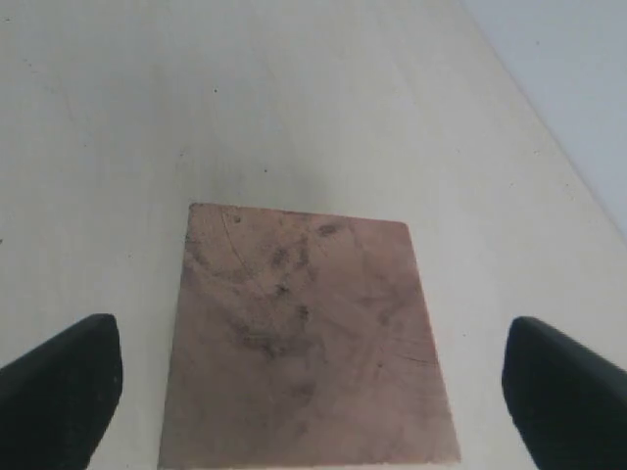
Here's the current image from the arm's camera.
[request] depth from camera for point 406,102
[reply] Roughly 32.5 cm
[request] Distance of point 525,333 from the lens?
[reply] Roughly 11.0 cm
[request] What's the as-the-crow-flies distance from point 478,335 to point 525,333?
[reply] Roughly 13.3 cm
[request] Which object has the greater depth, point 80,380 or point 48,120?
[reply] Point 48,120
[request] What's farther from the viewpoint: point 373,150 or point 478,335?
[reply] Point 373,150
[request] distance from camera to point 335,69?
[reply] Roughly 33.0 cm
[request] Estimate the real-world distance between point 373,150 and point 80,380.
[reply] Roughly 22.4 cm
